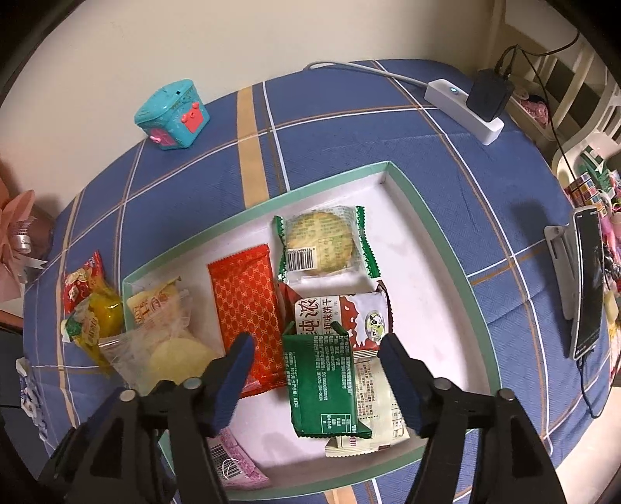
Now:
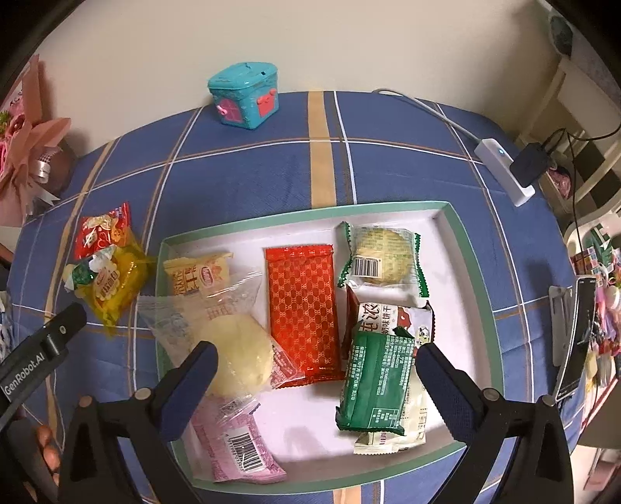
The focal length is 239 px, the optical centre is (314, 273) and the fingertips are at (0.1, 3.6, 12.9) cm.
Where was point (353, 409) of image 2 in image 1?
[301, 416]
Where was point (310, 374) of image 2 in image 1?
[266, 381]
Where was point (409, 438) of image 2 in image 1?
[384, 438]
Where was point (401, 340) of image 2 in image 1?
[332, 340]
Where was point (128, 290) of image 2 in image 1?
[109, 332]
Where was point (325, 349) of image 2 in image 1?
[274, 355]
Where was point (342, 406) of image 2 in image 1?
[292, 413]
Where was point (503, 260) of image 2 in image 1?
[479, 211]
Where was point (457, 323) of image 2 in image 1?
[429, 299]
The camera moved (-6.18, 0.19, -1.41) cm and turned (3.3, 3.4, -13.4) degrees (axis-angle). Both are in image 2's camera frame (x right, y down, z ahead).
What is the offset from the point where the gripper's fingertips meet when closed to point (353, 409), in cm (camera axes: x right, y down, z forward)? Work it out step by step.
In image 1: (301, 416)
Lens distortion: too large to triangulate
Estimated depth ≈ 13.5 cm
Right of the camera ≈ 2.5 cm
Down from the camera ≈ 8.8 cm
Offset = (right, down, depth) − fingertips = (2.5, 8.8, 13.5) − (0.1, 3.6, 12.9) = (2.4, 5.2, 0.6) cm
If I closed now, would that point be between the fingertips? no
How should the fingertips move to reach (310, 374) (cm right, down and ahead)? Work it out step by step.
In image 1: (266, 381)
Lens distortion: too large to triangulate
Estimated depth ≈ 16.9 cm
Right of the camera ≈ -0.3 cm
Down from the camera ≈ 7.7 cm
Offset = (right, down, depth) − fingertips = (-0.3, 7.7, 16.9) − (0.1, 3.6, 12.9) = (-0.4, 4.1, 4.0) cm
If I closed now, would that point be between the fingertips? no
